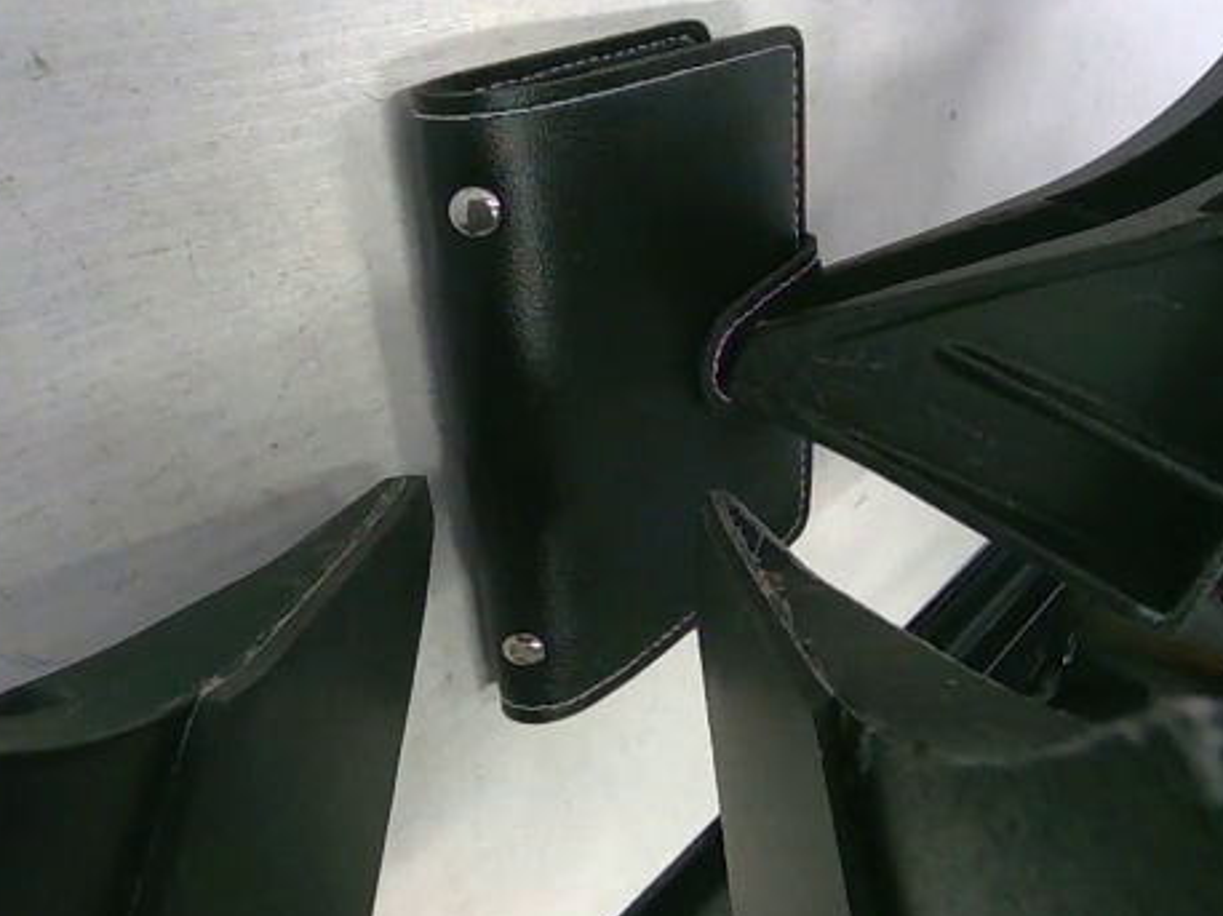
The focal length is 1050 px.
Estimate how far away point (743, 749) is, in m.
0.101
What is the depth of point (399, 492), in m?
0.138
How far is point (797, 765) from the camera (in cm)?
7.3
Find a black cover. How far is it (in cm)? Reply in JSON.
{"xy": [642, 156], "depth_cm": 15.9}
